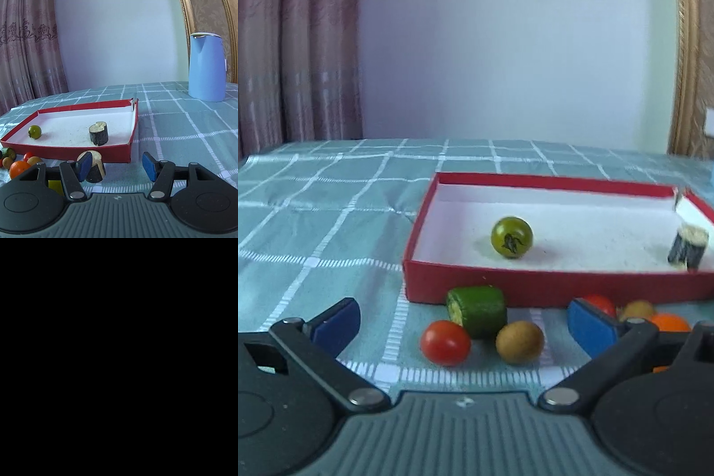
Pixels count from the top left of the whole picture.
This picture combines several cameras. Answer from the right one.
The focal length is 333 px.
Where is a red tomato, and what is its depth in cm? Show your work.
Location: (446, 342)
Opposite edges: (423, 332), (468, 355)
Size in the image = sqrt((468 - 423)**2 + (355 - 332)**2) = 51 px
Actual size ~ 2.7 cm
Distance = focal length * actual size / size in the image = 333 * 2.7 / 51 = 17.6 cm
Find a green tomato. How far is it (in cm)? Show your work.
Location: (512, 237)
Opposite edges: (496, 221), (526, 252)
Size in the image = sqrt((526 - 496)**2 + (252 - 221)**2) = 43 px
Actual size ~ 3.5 cm
Distance = focal length * actual size / size in the image = 333 * 3.5 / 43 = 27.1 cm
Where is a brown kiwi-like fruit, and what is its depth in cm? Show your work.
Location: (519, 341)
Opposite edges: (496, 350), (545, 336)
Size in the image = sqrt((545 - 496)**2 + (350 - 336)**2) = 51 px
Actual size ~ 2.7 cm
Distance = focal length * actual size / size in the image = 333 * 2.7 / 51 = 17.6 cm
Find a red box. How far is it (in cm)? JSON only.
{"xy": [581, 284], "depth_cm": 20.3}
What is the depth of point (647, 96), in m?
0.991
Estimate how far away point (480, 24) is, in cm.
105.5
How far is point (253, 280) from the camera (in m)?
0.228
